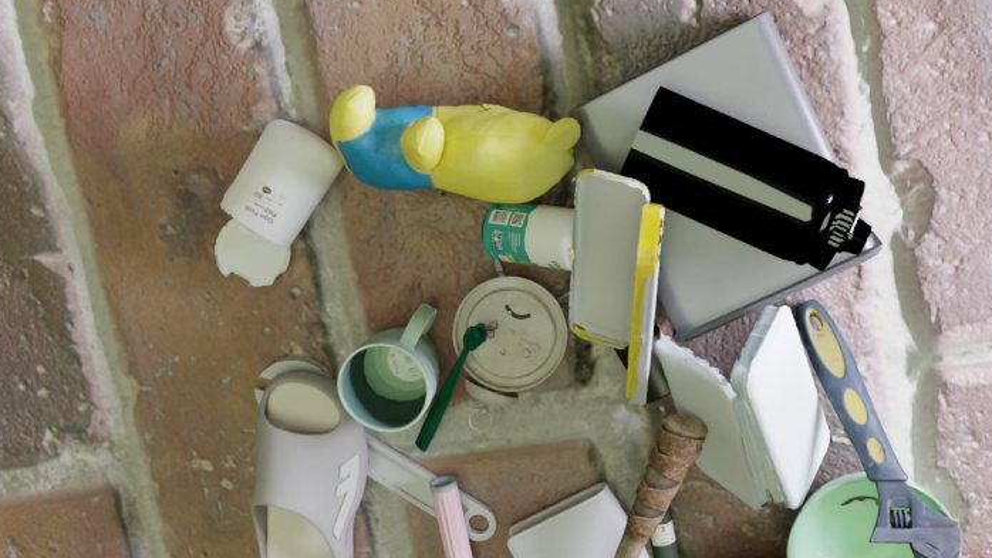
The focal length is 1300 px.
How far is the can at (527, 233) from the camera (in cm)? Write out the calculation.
Opposite edges: (481, 228), (574, 239)
True size across the line of sight ≈ 8.3 cm
Size in the image = √((574 − 481)² + (239 − 228)²) = 94 px
Distance from the camera = focal length × true size ÷ size in the image = 1300 × 8.3 ÷ 94 = 114.8 cm
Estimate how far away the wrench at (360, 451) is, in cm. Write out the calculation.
Opposite edges: (252, 513), (494, 513)
True size across the line of sight ≈ 23.5 cm
Size in the image = 494 − 252 = 242 px
Distance from the camera = focal length × true size ÷ size in the image = 1300 × 23.5 ÷ 242 = 126.2 cm
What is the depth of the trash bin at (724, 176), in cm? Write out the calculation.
Opposite edges: (670, 59), (789, 296)
True size across the line of sight ≈ 22.7 cm
Size in the image = √((789 − 670)² + (296 − 59)²) = 265 px
Distance from the camera = focal length × true size ÷ size in the image = 1300 × 22.7 ÷ 265 = 111.4 cm
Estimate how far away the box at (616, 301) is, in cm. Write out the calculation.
Opposite edges: (641, 183), (629, 402)
True size across the line of sight ≈ 18.1 cm
Size in the image = √((641 − 629)² + (402 − 183)²) = 219 px
Distance from the camera = focal length × true size ÷ size in the image = 1300 × 18.1 ÷ 219 = 107.4 cm
